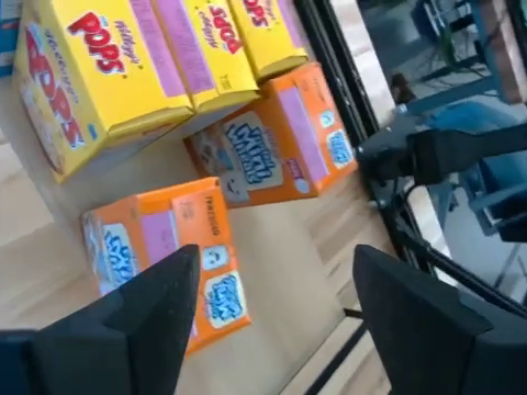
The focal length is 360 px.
Prompt: Which direction along each gripper axis, and how far, to get the fingertips on the yellow box seen at <197, 21>? Reply in plain English.
Response: Head 3.5 cm left, 7.8 cm up and 9.1 cm forward.

